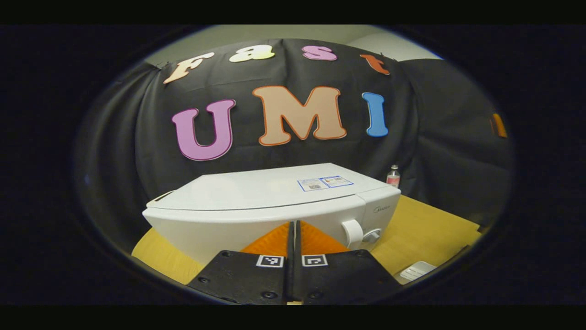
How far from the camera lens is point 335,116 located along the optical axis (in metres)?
0.590

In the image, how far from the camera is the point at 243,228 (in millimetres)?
139

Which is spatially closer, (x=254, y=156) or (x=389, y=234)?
(x=389, y=234)

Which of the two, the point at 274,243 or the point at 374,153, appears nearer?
the point at 274,243

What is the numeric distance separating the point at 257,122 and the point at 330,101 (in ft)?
1.090

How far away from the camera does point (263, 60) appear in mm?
475

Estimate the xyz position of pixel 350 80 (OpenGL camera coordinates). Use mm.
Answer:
(275, 485, -547)

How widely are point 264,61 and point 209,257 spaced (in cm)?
77.0

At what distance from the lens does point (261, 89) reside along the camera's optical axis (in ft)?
1.656

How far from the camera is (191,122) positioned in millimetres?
482

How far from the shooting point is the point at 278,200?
18.5 centimetres

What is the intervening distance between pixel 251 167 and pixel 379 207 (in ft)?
1.671

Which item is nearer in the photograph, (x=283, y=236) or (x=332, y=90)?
(x=283, y=236)

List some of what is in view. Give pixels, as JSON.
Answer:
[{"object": "wooden tabletop", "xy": [425, 229]}]

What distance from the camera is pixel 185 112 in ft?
1.518

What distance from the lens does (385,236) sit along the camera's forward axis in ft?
1.117

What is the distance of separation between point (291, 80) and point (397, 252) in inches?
31.90

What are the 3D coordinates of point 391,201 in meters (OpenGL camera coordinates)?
(0.154, -0.058, -0.188)
